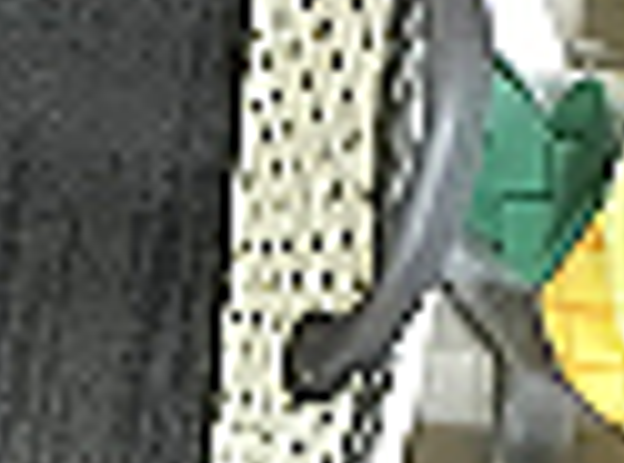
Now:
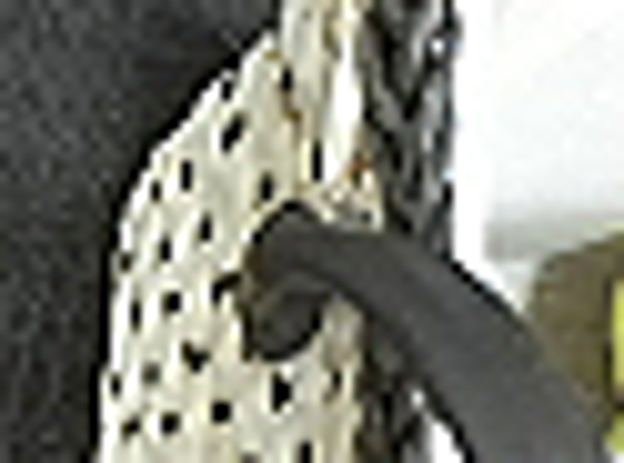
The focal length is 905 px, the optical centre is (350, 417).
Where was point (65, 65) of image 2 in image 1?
out of view
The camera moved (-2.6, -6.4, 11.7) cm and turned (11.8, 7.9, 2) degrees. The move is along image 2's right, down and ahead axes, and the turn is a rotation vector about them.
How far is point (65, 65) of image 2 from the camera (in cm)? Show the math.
Same point in image 1: out of view, so can't triangulate
Depth: about 28.8 cm
